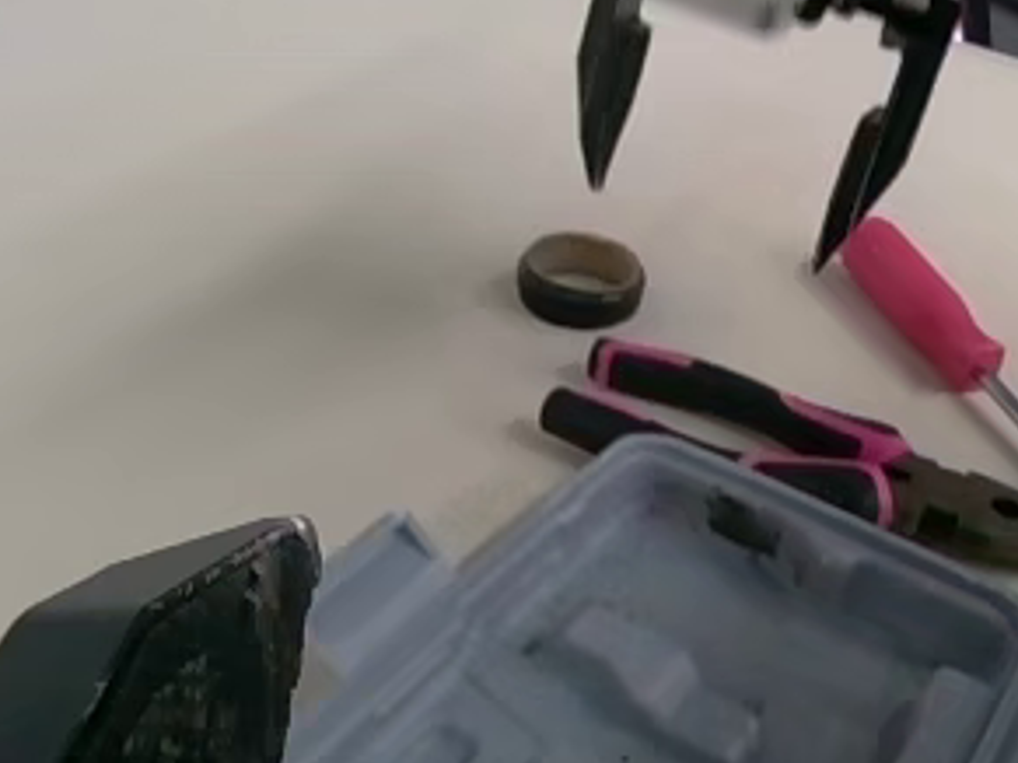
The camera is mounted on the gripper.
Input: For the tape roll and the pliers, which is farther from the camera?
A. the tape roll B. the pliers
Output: A
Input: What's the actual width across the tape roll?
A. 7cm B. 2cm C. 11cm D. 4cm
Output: D
